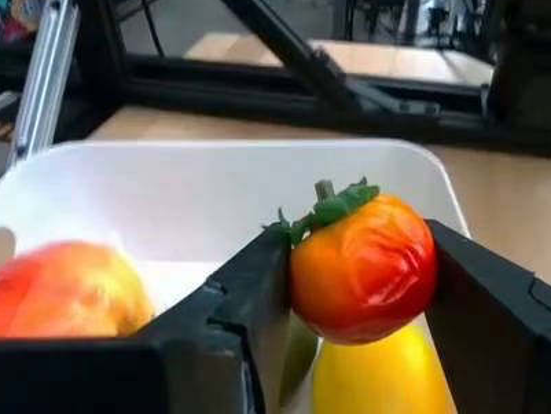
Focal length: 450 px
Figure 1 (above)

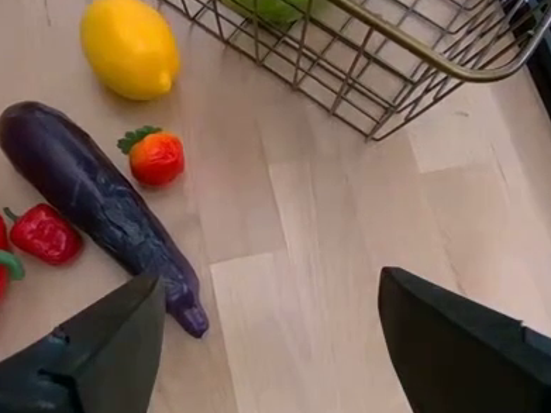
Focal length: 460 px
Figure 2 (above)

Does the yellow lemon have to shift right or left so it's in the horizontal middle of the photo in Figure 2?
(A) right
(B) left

A

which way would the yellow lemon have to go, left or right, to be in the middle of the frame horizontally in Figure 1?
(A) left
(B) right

A

